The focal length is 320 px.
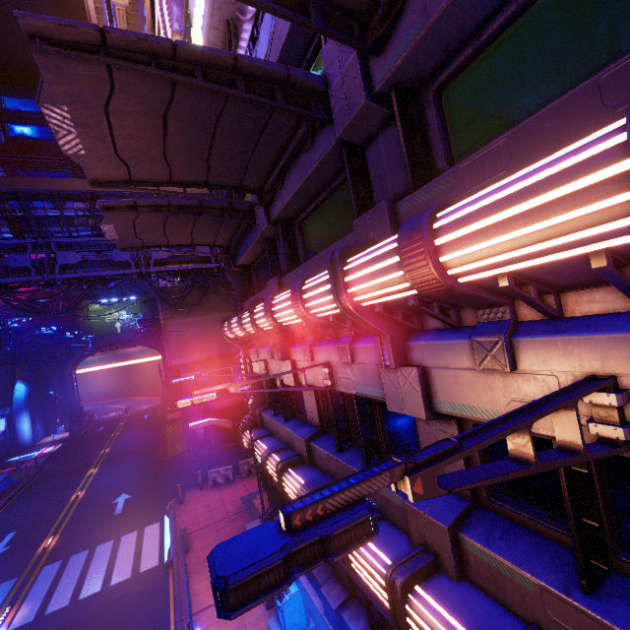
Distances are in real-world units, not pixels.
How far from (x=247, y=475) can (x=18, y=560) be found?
448 inches

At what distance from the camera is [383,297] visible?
4074mm

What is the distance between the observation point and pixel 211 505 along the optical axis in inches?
672

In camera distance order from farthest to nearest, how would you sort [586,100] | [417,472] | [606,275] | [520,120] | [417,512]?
1. [417,512]
2. [520,120]
3. [586,100]
4. [606,275]
5. [417,472]

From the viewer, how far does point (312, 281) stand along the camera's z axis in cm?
551

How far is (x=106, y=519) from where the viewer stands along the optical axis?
18.0m

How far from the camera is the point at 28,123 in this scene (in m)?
55.5

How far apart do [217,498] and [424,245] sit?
1950cm

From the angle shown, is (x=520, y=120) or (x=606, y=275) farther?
(x=520, y=120)

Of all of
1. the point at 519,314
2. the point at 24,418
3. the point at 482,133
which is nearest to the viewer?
the point at 519,314

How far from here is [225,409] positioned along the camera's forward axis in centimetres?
2808

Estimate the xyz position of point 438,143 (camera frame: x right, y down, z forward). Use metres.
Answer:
(1.72, -2.40, 4.39)

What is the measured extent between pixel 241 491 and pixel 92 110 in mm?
18605

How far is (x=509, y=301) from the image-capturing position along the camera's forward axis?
11.1ft

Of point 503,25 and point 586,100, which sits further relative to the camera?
point 503,25

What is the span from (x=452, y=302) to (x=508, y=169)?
141cm

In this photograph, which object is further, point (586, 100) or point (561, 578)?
point (561, 578)

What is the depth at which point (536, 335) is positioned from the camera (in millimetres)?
3096

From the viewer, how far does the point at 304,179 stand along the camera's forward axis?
22.7 feet

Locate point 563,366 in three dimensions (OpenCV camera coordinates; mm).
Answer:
(2299, 478, 2914)

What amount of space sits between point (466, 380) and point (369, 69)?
461 centimetres

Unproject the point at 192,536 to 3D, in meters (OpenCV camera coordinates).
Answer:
(-5.65, 10.23, 14.52)

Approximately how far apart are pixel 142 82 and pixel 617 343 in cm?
672
